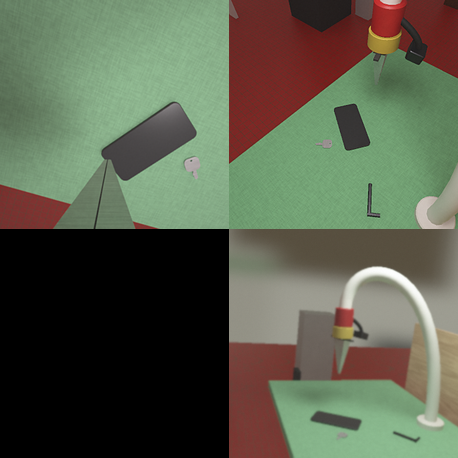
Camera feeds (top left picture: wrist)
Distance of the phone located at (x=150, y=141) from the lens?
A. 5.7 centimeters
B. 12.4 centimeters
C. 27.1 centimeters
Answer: C
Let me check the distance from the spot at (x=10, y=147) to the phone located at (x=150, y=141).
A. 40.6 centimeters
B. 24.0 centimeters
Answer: B
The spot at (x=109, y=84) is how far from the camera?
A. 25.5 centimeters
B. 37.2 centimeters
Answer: A
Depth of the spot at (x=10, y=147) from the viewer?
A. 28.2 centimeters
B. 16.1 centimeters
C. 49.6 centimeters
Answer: A
